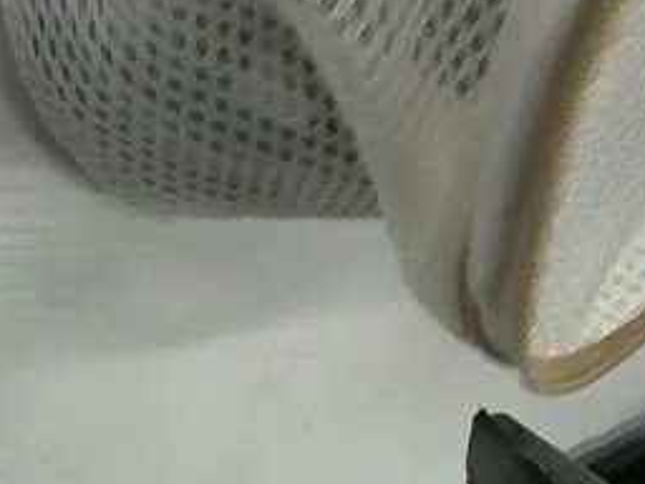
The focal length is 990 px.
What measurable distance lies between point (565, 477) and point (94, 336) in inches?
5.51

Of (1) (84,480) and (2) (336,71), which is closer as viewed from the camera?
(2) (336,71)

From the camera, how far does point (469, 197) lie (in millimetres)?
149

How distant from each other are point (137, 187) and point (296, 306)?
0.273 feet

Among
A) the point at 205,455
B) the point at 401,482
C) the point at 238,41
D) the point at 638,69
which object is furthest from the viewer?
the point at 401,482

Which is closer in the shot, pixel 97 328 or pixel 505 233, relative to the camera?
pixel 505 233

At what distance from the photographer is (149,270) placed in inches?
9.33

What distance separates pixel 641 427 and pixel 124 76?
15.66 inches

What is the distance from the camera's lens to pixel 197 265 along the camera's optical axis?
0.248m

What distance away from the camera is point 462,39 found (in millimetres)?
143

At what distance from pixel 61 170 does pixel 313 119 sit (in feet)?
0.217

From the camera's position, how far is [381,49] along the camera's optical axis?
0.151 meters

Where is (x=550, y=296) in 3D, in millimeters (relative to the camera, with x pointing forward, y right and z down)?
(163, 38, 9)

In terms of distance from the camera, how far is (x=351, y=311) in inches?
11.79

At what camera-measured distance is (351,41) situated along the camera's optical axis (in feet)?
0.500

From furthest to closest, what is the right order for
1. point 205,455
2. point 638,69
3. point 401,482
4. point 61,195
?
point 401,482
point 205,455
point 61,195
point 638,69

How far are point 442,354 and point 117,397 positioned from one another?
0.140 m

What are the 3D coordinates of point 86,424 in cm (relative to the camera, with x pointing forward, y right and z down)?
(23.3, -5.7, 4.4)

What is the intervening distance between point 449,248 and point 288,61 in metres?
0.042

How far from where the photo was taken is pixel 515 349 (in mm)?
166

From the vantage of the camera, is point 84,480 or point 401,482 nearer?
point 84,480

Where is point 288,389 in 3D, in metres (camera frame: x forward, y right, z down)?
(0.286, -0.010, 0.043)

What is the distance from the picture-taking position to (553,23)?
0.126m
